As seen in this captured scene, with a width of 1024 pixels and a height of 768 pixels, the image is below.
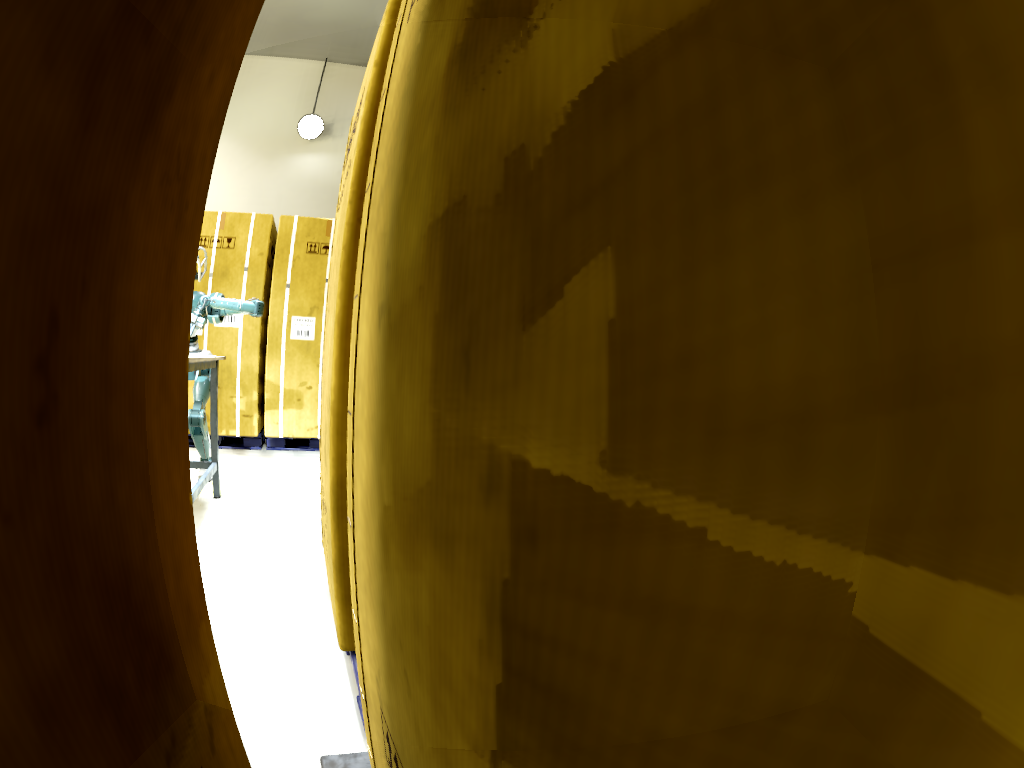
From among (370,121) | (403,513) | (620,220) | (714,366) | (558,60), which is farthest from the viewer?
(370,121)

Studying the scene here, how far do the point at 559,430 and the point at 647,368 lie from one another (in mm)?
33

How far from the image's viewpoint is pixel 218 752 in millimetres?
298

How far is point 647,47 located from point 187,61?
1.128 ft

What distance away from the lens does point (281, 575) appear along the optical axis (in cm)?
143.7

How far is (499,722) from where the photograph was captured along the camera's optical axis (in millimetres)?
135

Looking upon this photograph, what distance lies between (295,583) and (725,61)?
172.4 cm

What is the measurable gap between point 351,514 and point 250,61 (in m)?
5.423

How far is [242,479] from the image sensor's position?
2.513 metres

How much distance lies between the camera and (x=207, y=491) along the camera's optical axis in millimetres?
2182

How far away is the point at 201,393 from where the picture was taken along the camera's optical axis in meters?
2.251

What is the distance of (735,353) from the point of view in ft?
0.215

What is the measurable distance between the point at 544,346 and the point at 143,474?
315mm

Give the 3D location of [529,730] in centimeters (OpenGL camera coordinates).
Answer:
(0.5, -10.6, -11.6)

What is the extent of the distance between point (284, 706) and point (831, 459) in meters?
1.179

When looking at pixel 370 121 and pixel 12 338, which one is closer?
pixel 12 338

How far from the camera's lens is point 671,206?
0.078m

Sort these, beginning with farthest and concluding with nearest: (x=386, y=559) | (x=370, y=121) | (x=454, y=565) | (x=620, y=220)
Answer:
1. (x=370, y=121)
2. (x=386, y=559)
3. (x=454, y=565)
4. (x=620, y=220)

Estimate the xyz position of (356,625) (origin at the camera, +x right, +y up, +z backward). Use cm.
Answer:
(-19.2, -29.8, -50.2)

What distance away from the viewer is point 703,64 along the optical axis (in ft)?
0.220

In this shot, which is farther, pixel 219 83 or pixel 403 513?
pixel 219 83

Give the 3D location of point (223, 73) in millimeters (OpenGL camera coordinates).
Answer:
(-279, 300, -320)

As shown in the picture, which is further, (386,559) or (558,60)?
(386,559)
